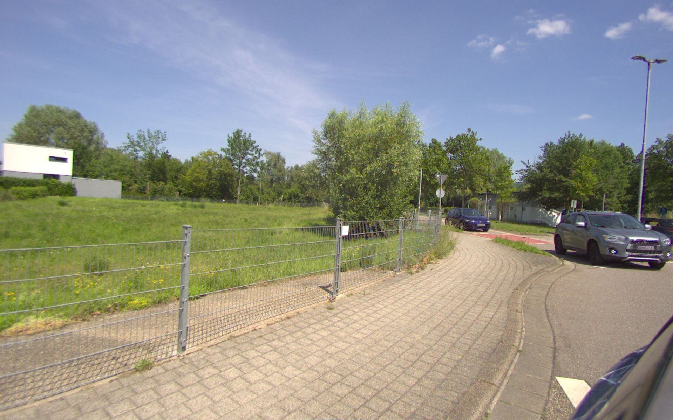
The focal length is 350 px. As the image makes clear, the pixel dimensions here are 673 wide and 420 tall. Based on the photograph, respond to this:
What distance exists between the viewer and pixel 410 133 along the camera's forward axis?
17050 mm

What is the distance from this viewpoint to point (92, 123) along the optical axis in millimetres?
72258

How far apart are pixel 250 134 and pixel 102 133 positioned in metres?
33.4

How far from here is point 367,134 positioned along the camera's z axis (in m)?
17.8

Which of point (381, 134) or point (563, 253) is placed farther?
point (381, 134)

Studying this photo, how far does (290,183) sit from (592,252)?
71.0 meters

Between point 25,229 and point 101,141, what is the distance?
69.2 metres

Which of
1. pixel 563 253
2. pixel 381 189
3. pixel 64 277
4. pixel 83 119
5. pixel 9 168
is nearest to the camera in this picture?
pixel 64 277

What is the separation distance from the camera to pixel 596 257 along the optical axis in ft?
34.8

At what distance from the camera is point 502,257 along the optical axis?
982cm

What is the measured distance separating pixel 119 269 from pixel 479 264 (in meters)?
8.68

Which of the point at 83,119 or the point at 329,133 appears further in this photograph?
the point at 83,119

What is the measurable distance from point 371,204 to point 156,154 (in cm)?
6294

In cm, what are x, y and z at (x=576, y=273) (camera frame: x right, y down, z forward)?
(570, 152, 810)

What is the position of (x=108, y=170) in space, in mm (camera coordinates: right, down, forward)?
(-41720, -6305, 64964)

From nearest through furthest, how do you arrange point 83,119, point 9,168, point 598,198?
point 598,198 < point 9,168 < point 83,119

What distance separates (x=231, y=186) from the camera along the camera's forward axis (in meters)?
64.3

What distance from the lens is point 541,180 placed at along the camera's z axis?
41.9m

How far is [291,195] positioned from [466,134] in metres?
31.4

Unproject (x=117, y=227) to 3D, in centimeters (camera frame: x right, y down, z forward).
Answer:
(-1140, 109, 1847)

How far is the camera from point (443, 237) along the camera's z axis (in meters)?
9.47

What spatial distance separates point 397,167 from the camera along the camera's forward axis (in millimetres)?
19197

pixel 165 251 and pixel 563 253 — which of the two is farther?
pixel 563 253
